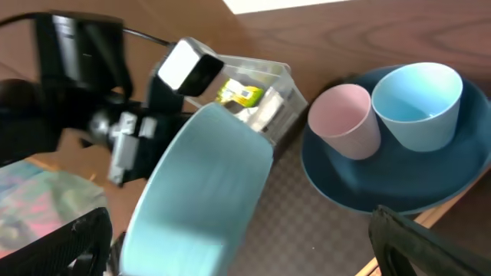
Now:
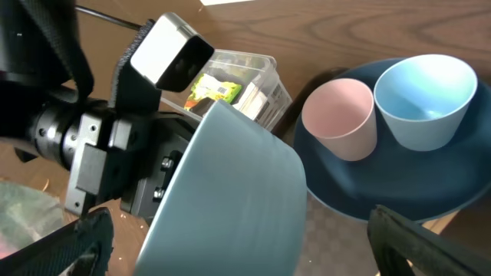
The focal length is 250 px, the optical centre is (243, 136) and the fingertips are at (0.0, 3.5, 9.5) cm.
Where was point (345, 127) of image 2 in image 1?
[345, 127]
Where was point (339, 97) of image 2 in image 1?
[342, 101]
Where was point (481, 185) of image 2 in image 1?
[472, 180]
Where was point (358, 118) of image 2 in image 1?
[357, 119]
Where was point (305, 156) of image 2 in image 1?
[313, 154]
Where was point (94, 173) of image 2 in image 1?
[129, 155]
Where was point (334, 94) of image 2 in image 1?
[337, 98]
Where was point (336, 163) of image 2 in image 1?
[342, 161]
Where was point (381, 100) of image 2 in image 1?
[378, 104]
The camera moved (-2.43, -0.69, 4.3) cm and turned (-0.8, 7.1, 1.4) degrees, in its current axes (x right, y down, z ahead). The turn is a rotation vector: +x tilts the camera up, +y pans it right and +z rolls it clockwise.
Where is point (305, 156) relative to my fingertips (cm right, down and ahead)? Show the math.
Match in image 1: (313, 154)
Lens distortion: small
Without the rotation = (313, 154) rotated by (0.8, -7.1, -1.4) degrees = (281, 149)
Disparity in x = 281 - 305 = -24 px
Pixels from centre = 281 - 243 = 38 px
Depth = (focal length × move right - pixels from centre × move ahead) / disparity = (250 × (-2.43) - 38 × 4.3) / (-24) = (-607.5 - 163.4) / (-24) = -770.9 / (-24) = 32.1 cm
Right of the camera = (x - centre x) × depth / focal length = (305 - 243) × 32.1 / 250 = 8.0 cm
Down from the camera = (y - centre y) × depth / focal length = (156 - 136) × 32.1 / 250 = 2.6 cm
From the fingertips = (right, down, depth) - fingertips = (8.0, 2.6, 32.1) - (0.0, 3.5, 9.5) = (8.0, -0.9, 22.6) cm
If I closed now, would that point be between the fingertips? no
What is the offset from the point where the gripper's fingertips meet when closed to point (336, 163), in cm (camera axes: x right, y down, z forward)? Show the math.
Match in image 1: (342, 161)
Lens distortion: small
Without the rotation = (342, 161) rotated by (0.8, -7.1, -1.4) degrees = (308, 155)
Disparity in x = 308 - 336 = -28 px
Pixels from centre = 308 - 243 = 65 px
Depth = (focal length × move right - pixels from centre × move ahead) / disparity = (250 × (-2.43) - 65 × 4.3) / (-28) = (-607.5 - 279.5) / (-28) = -887 / (-28) = 31.7 cm
Right of the camera = (x - centre x) × depth / focal length = (336 - 243) × 31.7 / 250 = 11.8 cm
Down from the camera = (y - centre y) × depth / focal length = (163 - 136) × 31.7 / 250 = 3.4 cm
From the fingertips = (right, down, depth) - fingertips = (11.8, 3.4, 31.7) - (0.0, 3.5, 9.5) = (11.8, -0.1, 22.2) cm
If I closed now, would that point be between the fingertips? no
